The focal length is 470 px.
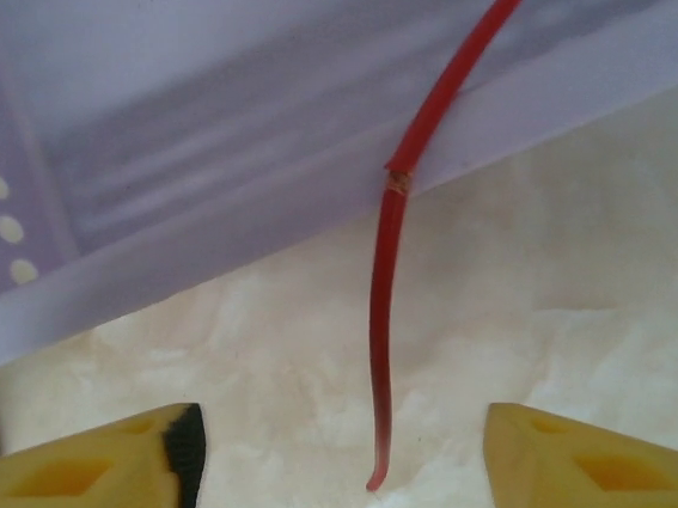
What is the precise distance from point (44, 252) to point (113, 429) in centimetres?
9.9

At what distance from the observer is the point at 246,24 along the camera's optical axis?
153mm

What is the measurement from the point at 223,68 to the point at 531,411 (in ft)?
0.442

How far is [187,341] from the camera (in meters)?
0.158

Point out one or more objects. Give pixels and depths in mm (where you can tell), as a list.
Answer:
- red cable (385, 268)
- purple basket (257, 136): 152 mm
- table (580, 316): 138 mm

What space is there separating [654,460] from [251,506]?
0.126 metres

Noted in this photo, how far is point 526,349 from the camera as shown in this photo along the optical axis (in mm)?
140

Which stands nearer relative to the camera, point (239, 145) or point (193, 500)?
point (193, 500)

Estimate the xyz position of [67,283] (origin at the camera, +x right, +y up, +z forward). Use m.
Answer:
(-0.043, -0.005, 0.075)

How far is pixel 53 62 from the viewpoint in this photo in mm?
164

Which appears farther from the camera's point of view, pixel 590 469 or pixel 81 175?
pixel 81 175

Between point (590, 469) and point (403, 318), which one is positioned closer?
point (590, 469)

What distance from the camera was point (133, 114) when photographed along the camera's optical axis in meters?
0.159

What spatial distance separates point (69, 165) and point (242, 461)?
0.118m

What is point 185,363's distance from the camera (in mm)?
158

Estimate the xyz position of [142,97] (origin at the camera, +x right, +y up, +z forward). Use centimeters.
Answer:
(-6.7, 5.3, 15.9)

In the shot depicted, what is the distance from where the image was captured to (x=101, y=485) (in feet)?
0.207

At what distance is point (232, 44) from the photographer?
15.3 cm
